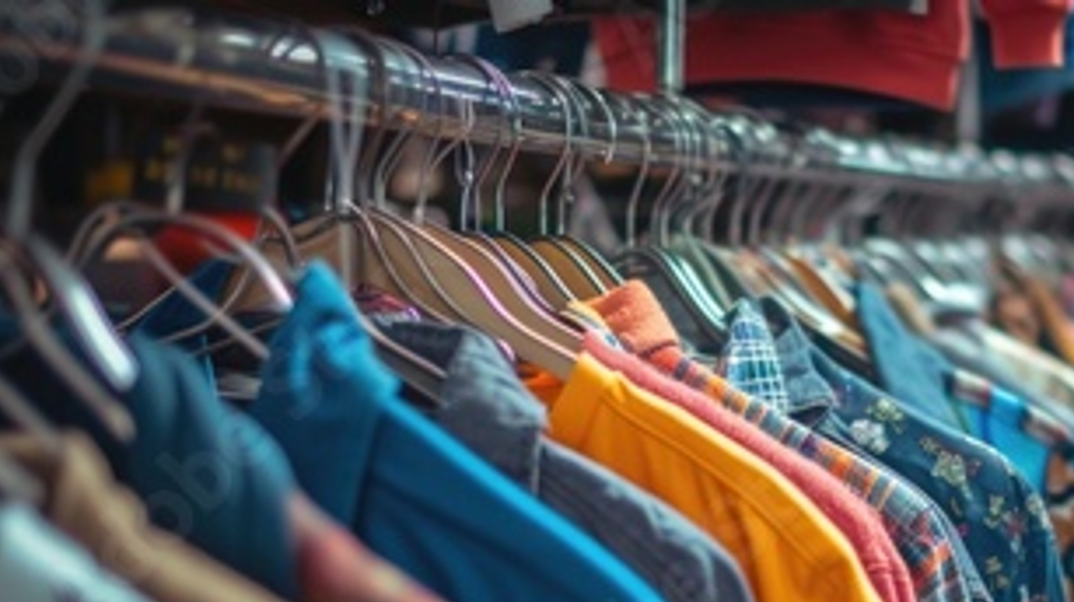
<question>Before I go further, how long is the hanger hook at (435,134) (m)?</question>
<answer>0.10 meters</answer>
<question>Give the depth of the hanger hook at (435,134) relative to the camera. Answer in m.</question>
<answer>1.48 meters</answer>
